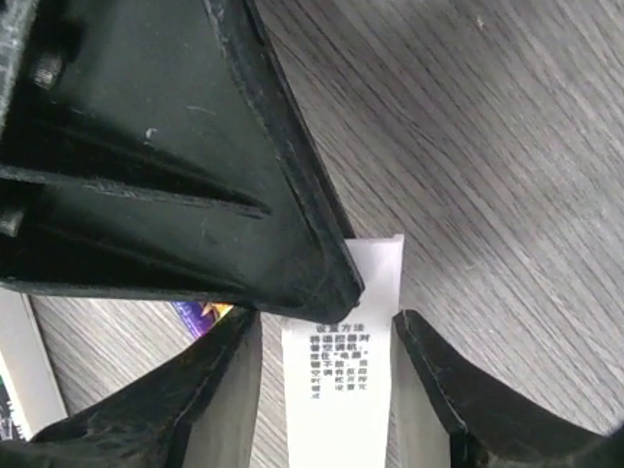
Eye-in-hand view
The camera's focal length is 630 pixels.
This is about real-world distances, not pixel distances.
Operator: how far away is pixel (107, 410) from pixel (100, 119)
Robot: 4.9 cm
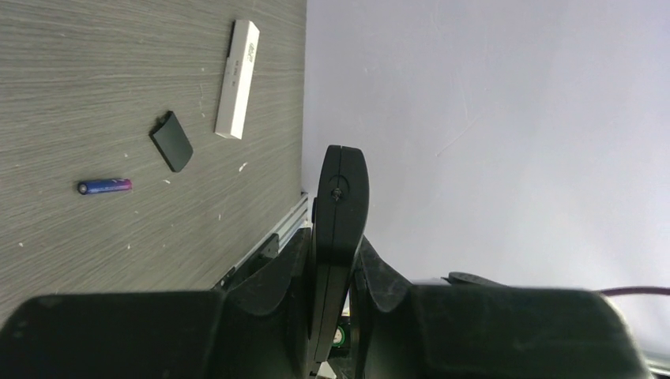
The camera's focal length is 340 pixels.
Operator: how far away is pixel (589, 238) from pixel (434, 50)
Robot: 54.4 cm
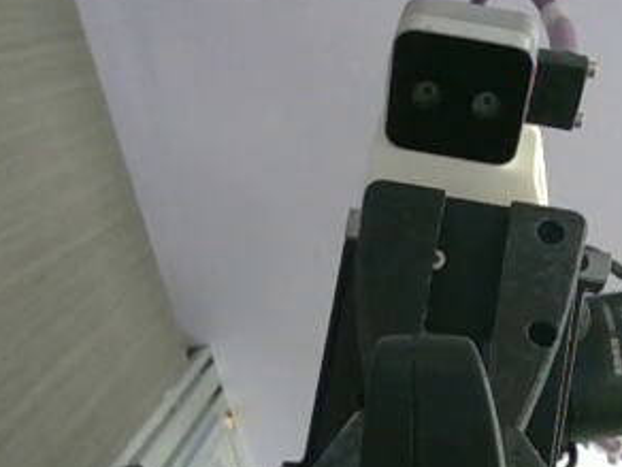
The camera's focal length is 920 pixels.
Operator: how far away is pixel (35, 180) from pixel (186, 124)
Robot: 18.6 cm
